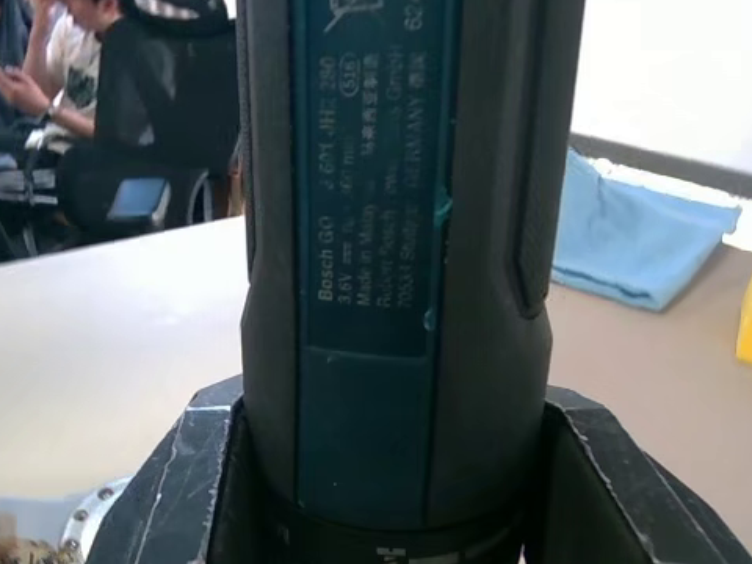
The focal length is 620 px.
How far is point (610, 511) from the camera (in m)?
0.062
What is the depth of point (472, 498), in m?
0.069
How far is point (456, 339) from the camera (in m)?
0.061
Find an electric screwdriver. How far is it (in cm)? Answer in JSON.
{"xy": [408, 79], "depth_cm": 5.6}
